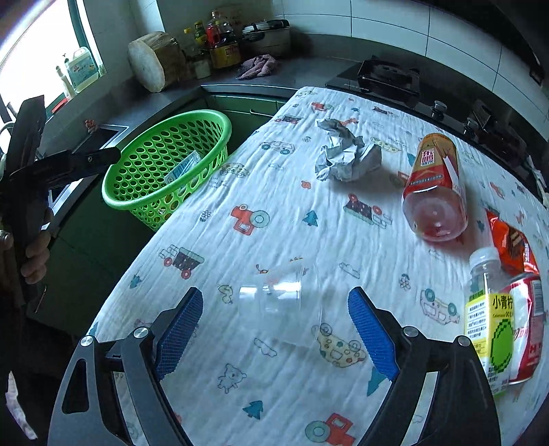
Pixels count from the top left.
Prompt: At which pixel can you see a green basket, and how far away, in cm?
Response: (165,161), 44.6 centimeters

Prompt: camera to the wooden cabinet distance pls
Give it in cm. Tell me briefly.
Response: I can't answer that: there isn't a wooden cabinet in the photo.

